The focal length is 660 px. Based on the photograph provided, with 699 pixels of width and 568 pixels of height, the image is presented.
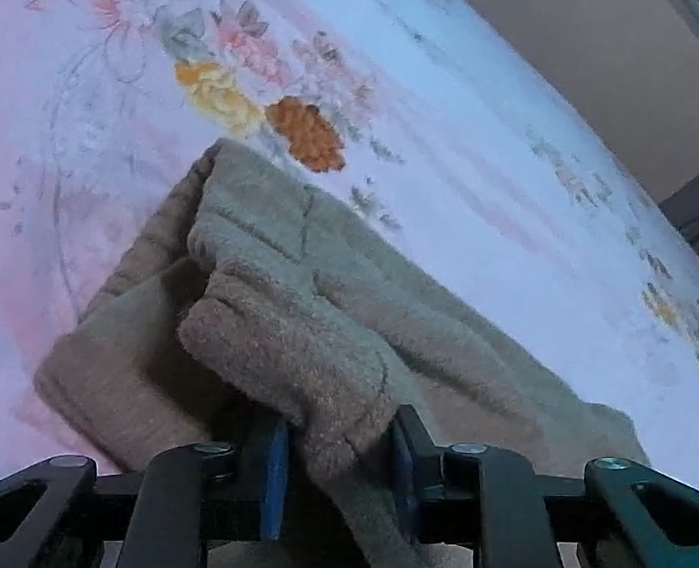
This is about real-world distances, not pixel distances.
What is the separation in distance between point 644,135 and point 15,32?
182.9 cm

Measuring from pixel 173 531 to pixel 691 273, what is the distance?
49.98 inches

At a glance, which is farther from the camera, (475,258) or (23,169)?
(475,258)

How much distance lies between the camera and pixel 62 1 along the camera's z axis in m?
0.25

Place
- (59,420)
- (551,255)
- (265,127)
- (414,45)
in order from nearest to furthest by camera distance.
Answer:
(59,420)
(265,127)
(551,255)
(414,45)

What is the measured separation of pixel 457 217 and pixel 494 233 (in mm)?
46

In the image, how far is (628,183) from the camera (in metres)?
1.19

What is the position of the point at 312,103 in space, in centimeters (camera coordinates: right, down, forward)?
(-2.2, -10.9, 38.7)

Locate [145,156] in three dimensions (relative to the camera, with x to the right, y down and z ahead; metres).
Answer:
(-0.078, -0.048, 0.238)

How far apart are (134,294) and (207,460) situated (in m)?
0.08

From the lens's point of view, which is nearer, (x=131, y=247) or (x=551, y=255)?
(x=131, y=247)

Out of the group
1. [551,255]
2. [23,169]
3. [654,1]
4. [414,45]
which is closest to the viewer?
[23,169]

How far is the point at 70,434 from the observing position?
14.9 centimetres

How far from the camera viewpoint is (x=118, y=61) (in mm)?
259

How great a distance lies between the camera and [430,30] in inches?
29.61

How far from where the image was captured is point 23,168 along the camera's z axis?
0.19m

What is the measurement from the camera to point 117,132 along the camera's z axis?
0.23m

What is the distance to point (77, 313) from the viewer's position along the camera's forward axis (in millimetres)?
175

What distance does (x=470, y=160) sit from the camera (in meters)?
0.53

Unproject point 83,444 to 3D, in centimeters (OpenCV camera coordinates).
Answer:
(-6.6, 4.0, 15.0)

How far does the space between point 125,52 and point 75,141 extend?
76 millimetres

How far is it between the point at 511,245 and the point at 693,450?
0.27 metres
